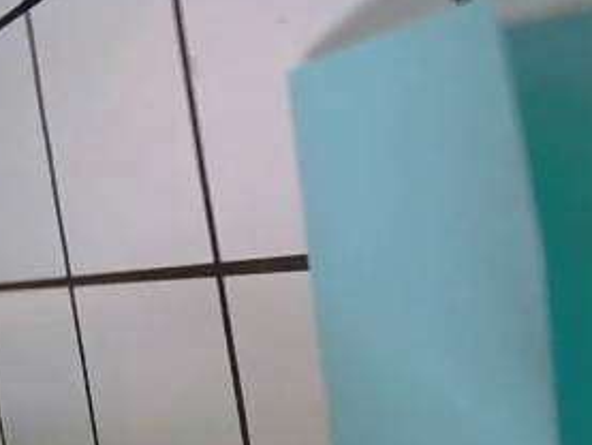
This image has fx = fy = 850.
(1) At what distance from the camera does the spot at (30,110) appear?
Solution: 326 millimeters
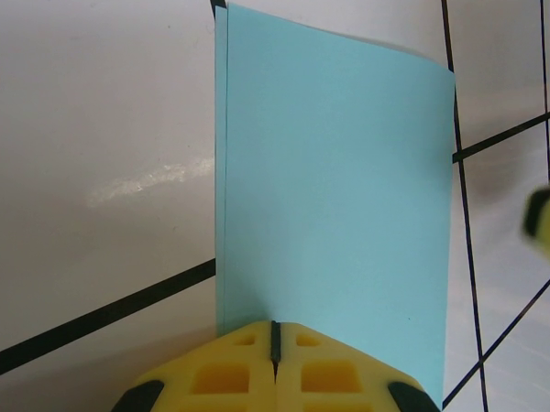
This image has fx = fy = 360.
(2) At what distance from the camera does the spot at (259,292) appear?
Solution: 93 millimeters
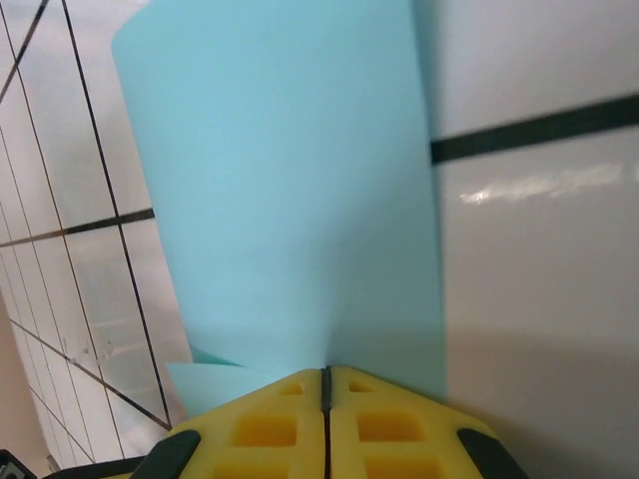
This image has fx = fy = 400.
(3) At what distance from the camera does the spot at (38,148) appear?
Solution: 237 millimeters
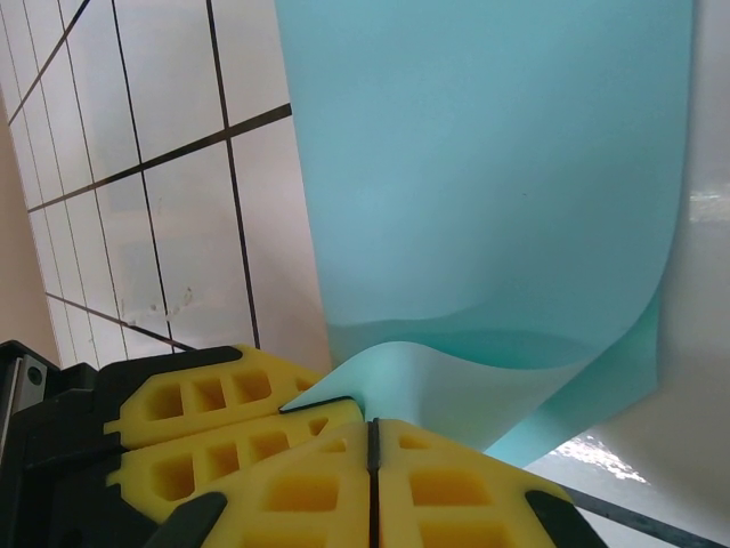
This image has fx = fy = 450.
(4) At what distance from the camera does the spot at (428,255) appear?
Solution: 115 millimeters
